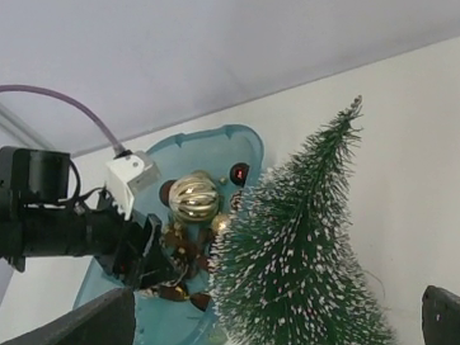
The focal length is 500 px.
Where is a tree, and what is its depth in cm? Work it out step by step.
Pixel: (295, 301)
Edges: (212, 279), (355, 257)
Size in the image = √((355 − 212)² + (279 − 257)²) = 145 px
Physical size ≈ 8.1 cm
Distance from the camera = focal length × physical size / size in the image = 500 × 8.1 / 145 = 27.9 cm
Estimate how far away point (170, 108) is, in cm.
95.6
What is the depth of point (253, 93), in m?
0.90
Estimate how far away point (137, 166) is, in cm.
56.4
